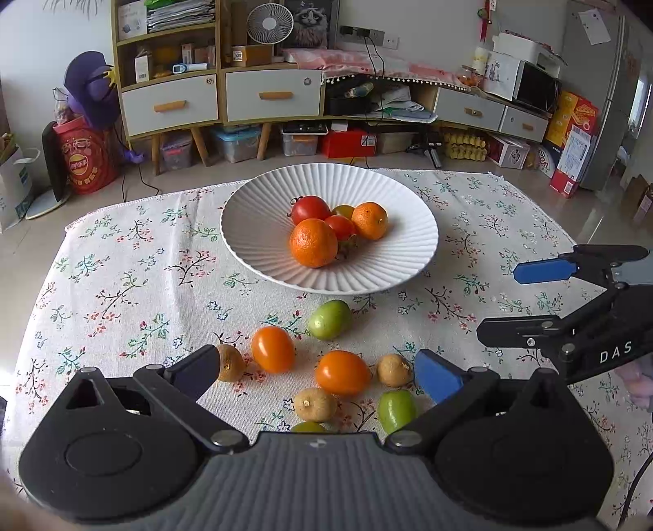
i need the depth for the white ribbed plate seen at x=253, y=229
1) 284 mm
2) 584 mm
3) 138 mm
1)
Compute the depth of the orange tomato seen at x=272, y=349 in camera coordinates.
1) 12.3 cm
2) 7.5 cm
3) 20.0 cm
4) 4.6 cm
3)
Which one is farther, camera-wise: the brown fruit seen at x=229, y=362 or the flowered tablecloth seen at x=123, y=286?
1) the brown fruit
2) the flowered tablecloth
2)
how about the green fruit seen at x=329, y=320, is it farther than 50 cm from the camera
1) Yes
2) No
2)
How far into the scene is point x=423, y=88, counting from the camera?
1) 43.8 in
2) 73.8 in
1)
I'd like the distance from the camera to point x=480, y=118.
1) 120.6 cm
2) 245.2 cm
1)
